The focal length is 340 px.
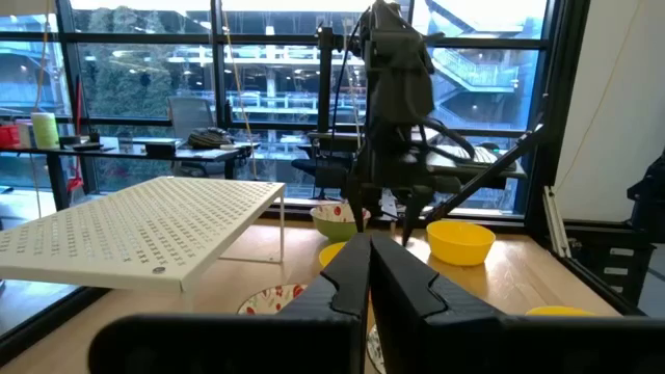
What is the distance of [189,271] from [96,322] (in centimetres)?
24.9

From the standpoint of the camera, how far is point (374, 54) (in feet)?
1.324

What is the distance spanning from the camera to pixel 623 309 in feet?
1.544

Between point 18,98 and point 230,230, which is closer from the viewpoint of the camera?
point 230,230

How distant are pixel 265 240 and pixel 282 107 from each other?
8.930 ft

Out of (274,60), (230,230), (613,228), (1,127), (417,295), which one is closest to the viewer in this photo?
(417,295)

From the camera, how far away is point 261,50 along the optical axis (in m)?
3.109

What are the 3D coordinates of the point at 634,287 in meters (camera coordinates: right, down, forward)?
(0.643, 0.209, 0.715)

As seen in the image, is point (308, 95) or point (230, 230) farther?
point (308, 95)

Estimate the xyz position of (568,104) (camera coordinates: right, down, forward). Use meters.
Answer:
(0.460, -0.169, 0.656)

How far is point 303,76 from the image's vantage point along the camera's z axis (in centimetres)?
314.7

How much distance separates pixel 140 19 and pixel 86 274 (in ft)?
11.866

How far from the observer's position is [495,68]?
9.873 feet

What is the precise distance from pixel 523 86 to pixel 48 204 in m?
4.269

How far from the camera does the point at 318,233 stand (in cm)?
71.5

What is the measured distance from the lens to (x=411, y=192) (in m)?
0.426

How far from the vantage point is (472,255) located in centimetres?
57.2

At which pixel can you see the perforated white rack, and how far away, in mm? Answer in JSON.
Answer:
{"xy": [136, 231], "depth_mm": 332}
